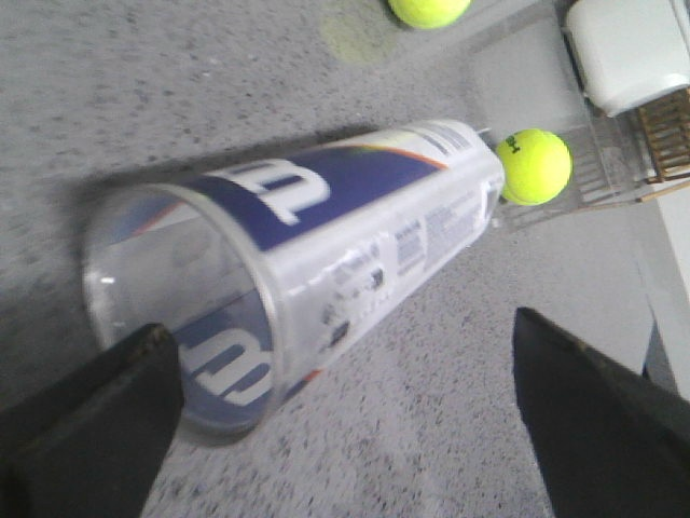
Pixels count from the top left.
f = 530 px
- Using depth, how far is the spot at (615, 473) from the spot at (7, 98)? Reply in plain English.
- Somewhere around 7.1 inches.
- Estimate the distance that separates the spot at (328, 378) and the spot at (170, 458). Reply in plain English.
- Estimated: 3.3 inches.
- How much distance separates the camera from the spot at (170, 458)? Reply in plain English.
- Approximately 6.8 inches.
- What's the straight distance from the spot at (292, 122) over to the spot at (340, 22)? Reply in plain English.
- 4.0 inches or so.
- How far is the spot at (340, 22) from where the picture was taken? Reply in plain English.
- About 13.0 inches.
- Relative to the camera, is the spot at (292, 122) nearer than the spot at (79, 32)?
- no
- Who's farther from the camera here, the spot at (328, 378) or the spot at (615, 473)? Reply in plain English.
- Farther: the spot at (328, 378)
